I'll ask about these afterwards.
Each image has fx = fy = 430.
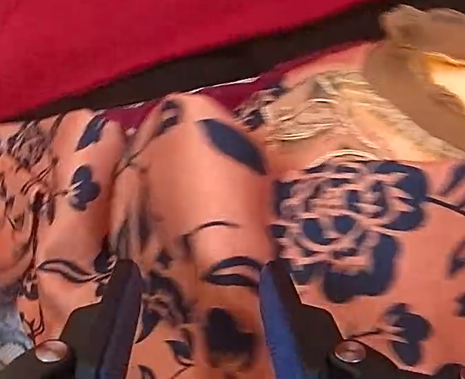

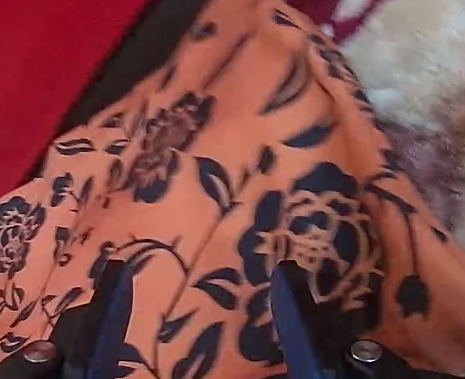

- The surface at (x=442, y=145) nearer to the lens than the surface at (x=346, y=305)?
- no
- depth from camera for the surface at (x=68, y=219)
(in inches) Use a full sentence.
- The distance from the camera to the surface at (x=68, y=219) is 11.4 in.
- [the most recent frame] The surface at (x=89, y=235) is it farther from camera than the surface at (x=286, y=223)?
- yes
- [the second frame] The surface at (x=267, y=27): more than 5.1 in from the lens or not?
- yes
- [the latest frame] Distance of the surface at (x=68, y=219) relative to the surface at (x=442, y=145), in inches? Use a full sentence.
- Going straight from the surface at (x=442, y=145) to the surface at (x=68, y=219) covers 9.7 in.
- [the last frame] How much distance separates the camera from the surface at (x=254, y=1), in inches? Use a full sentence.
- The distance between the lens and the surface at (x=254, y=1) is 8.6 in.
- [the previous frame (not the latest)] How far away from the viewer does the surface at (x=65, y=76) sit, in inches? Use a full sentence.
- The distance between the lens and the surface at (x=65, y=76) is 15.8 in.
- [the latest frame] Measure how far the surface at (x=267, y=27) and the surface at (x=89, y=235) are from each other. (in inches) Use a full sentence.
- From the surface at (x=267, y=27) to the surface at (x=89, y=235) it is 6.2 in.
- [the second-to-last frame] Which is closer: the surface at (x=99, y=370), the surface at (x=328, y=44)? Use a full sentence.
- Of the surface at (x=99, y=370) and the surface at (x=328, y=44), the camera is closer to the surface at (x=99, y=370).
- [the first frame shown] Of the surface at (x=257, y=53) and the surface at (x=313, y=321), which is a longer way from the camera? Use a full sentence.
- Checking the surface at (x=257, y=53) against the surface at (x=313, y=321), the farther from the camera turns out to be the surface at (x=257, y=53).
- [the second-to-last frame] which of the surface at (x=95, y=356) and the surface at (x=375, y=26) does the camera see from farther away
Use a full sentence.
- Seen from the camera, of the surface at (x=95, y=356) and the surface at (x=375, y=26) the further one is the surface at (x=375, y=26).
